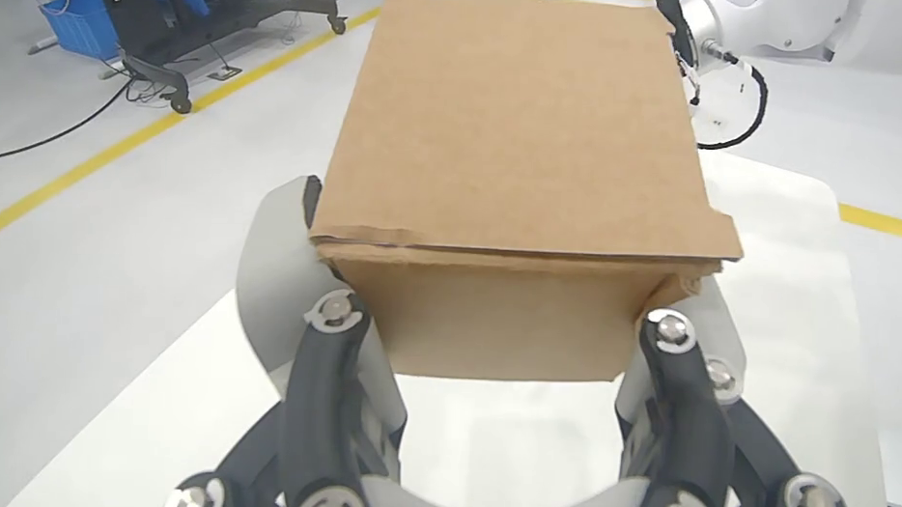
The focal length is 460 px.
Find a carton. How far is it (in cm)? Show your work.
Pixel: (518, 152)
Edge pixels: (324, 180), (706, 190)
Size in pixels = √((706 − 324)² + (190 − 180)²) = 382 px
True size ≈ 7.9 cm
Depth = focal length × true size ÷ size in pixels = 460 × 7.9 ÷ 382 = 9.5 cm
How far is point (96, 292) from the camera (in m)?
1.168
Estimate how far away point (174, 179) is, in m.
1.533
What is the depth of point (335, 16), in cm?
245.8
